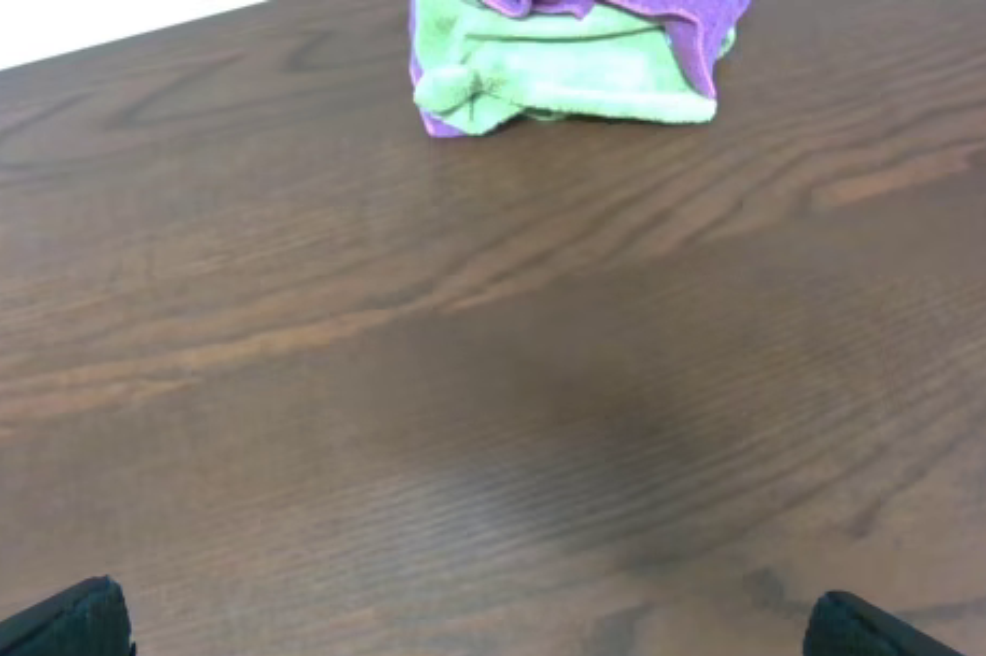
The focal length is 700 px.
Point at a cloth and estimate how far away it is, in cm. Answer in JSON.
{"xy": [537, 65], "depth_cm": 41.3}
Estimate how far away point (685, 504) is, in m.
0.326
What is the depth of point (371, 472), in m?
0.350
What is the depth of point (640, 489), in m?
0.332
